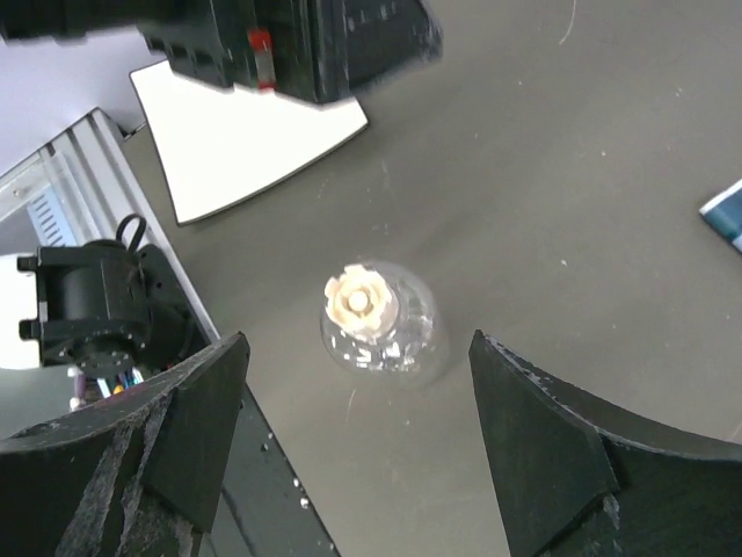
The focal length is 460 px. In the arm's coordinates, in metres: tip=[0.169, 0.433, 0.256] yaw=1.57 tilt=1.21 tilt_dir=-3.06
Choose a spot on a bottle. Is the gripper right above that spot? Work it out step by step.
Bottle: pixel (383, 327)
Where the gripper would land: (424, 400)
Gap right in the image ≈ -0.005 m
Gap up in the image ≈ 0.022 m
Image right, in the arm's axes = (cos(yaw), sin(yaw)) = (cos(1.57), sin(1.57)) = (0.001, 1.000)
Image up, in the arm's axes = (-sin(yaw), cos(yaw)) = (-1.000, 0.001)
Move = gap right * image right + gap up * image up = -0.005 * (0.001, 1.000) + 0.022 * (-1.000, 0.001) = (-0.022, -0.005) m
Target = tip + move = (0.169, 0.433) + (-0.022, -0.005) = (0.147, 0.428) m
Length of the move = sqrt((-0.022)^2 + (-0.005)^2) = 0.023 m
Lined up (within 0.02 m)? 0.023 >= 0.02, so no
